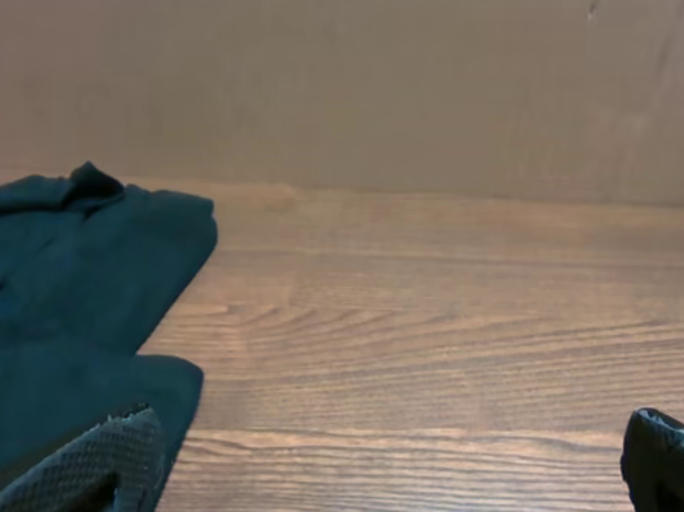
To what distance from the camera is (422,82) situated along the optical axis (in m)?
0.542

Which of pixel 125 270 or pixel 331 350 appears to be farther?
pixel 125 270

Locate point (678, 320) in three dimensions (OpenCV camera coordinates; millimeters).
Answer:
(297, 57, 404)

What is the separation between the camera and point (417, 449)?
290mm

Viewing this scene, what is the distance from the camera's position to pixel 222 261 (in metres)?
0.465

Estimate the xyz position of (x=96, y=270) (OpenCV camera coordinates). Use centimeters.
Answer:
(-20.2, 1.2, 43.0)

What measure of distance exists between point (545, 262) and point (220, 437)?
0.347 metres

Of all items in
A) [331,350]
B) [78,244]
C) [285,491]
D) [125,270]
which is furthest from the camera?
[78,244]

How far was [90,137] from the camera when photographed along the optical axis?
59.5 centimetres

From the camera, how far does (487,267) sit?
1.541 ft

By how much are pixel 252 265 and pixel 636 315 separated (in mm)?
345

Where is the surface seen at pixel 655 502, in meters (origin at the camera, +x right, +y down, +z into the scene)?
(0.054, 0.043, 0.080)

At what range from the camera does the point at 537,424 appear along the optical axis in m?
0.306

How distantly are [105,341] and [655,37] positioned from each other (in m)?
0.607

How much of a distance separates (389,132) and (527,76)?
168mm

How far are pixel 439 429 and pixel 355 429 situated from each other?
0.052 m

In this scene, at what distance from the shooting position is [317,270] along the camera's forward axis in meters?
0.455

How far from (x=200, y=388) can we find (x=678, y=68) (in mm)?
594

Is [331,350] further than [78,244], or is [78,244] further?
[78,244]

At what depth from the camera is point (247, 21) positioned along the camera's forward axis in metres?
0.514

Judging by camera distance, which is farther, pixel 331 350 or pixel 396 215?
pixel 396 215

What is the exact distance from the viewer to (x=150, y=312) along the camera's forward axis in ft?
1.280

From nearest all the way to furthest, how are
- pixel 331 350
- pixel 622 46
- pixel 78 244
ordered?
pixel 331 350
pixel 78 244
pixel 622 46
